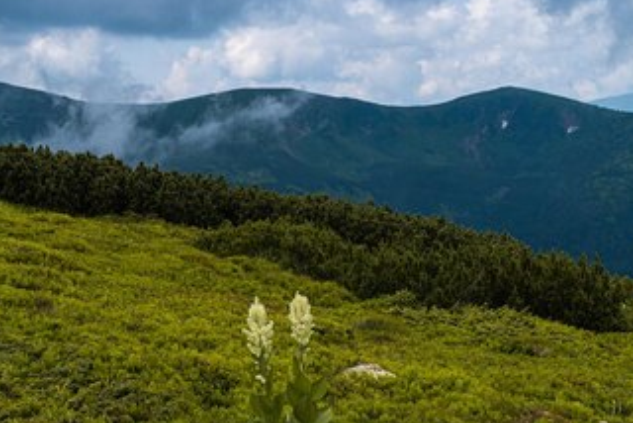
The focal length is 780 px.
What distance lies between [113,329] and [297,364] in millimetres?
5594

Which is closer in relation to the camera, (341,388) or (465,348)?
(341,388)

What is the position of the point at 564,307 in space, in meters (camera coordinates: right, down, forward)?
(7.03, 2.70, 23.55)

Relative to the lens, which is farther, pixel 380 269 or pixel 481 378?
pixel 380 269

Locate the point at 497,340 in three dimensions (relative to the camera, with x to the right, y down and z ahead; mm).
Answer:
(4271, 3064, 19575)

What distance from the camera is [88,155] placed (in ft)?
103

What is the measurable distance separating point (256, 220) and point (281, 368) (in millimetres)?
15709

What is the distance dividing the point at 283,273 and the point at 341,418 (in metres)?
12.0

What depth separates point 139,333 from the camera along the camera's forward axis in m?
14.4

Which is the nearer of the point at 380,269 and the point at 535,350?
the point at 535,350

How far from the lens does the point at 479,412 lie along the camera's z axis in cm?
1333

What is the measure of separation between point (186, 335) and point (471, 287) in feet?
36.9

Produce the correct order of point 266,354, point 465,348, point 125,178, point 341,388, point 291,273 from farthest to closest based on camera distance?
point 125,178 > point 291,273 > point 465,348 > point 341,388 > point 266,354

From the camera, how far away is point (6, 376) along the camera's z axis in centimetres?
1086

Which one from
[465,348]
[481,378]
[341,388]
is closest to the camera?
[341,388]

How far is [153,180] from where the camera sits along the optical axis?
30263 millimetres

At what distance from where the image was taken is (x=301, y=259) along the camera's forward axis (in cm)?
2518

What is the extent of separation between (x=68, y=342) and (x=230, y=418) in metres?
3.77

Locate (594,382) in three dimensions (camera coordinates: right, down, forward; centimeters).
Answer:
(541, 333, 1638)

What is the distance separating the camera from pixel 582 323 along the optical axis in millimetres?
23413

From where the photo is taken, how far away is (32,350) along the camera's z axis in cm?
1216

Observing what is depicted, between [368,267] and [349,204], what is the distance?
313 inches

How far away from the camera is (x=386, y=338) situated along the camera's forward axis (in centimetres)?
1871
